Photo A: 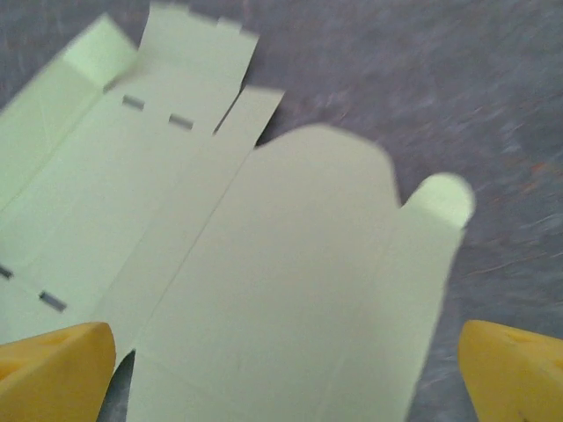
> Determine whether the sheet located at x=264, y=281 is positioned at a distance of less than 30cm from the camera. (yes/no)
Yes
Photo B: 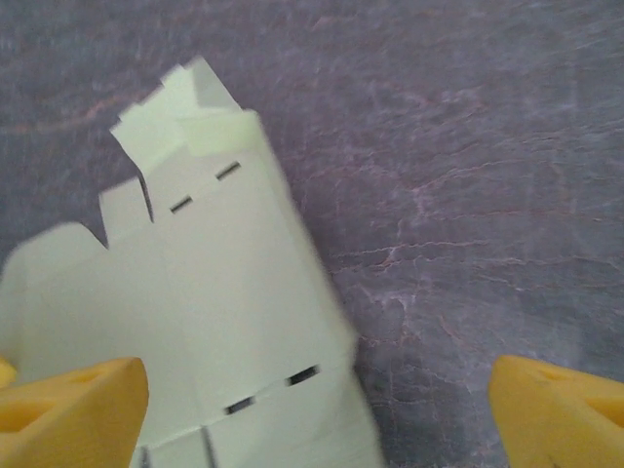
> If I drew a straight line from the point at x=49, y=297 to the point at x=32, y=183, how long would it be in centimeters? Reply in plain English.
~11.3cm
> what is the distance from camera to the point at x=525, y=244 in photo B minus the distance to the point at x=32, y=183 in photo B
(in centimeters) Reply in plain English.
Depth difference is -9.6cm.
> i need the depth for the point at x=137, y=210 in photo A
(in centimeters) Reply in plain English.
22.8cm, roughly.
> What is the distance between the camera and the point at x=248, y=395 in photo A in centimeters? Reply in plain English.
It's 17.9cm away.
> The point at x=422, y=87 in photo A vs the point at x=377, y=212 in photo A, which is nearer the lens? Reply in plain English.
The point at x=377, y=212 in photo A.
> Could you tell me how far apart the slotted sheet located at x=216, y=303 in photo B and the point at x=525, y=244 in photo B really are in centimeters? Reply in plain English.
Around 19.3cm.
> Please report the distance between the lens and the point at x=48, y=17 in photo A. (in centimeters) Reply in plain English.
Estimated at 31.4cm.
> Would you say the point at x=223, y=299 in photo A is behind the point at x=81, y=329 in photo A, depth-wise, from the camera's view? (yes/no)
Yes
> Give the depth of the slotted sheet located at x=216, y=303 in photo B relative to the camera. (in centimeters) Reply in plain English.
Roughly 24.0cm from the viewpoint.
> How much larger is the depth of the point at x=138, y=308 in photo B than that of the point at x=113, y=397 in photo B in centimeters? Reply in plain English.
My estimate is 17.2cm.
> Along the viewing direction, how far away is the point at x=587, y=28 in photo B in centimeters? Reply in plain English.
It's about 27.4cm away.
